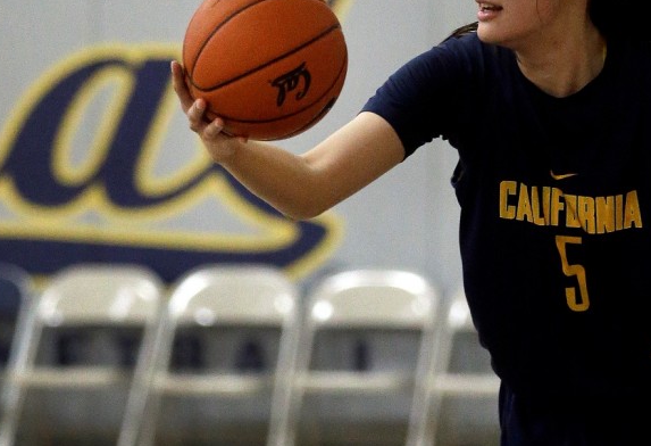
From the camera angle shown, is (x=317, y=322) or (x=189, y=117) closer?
(x=189, y=117)

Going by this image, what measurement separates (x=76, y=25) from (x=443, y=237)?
2371 mm

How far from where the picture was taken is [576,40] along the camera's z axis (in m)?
4.85

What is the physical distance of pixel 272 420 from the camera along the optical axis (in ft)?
48.7

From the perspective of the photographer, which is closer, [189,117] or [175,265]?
[189,117]

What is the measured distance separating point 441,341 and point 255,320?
908mm

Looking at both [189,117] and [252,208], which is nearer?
[189,117]

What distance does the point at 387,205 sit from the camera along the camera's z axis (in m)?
15.0

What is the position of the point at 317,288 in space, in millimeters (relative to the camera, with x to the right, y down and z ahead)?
(-39, 324, 14907)

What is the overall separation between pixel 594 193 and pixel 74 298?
34.2 feet

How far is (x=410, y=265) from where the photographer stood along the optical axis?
1494 centimetres

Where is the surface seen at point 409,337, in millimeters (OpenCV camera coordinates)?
(412, 559, 14717)

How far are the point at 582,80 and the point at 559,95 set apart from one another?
0.15 ft

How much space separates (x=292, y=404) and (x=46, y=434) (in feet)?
5.41

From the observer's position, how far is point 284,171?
184 inches

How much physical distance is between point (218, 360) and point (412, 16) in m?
1.98

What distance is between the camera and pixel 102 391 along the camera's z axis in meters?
15.3

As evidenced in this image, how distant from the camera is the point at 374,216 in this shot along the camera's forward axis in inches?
591

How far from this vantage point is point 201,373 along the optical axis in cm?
1510

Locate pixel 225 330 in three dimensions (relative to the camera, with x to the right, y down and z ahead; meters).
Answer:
(-0.50, 0.54, 15.12)

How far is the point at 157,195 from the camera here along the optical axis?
15558mm
